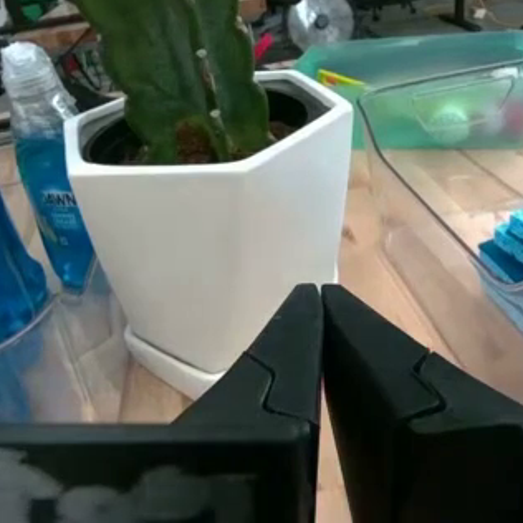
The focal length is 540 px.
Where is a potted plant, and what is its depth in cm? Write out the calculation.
Position in the image: (239, 247)
Endpoints: (68, 165), (349, 147)
Size in pixels = √((349 - 68)² + (165 - 147)²) = 282 px
Actual size ≈ 12.2 cm
Distance from the camera = focal length · actual size / size in pixels = 540 · 12.2 / 282 = 23.4 cm
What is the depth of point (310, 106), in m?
0.267
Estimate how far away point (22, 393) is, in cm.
27.8
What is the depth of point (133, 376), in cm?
30.5
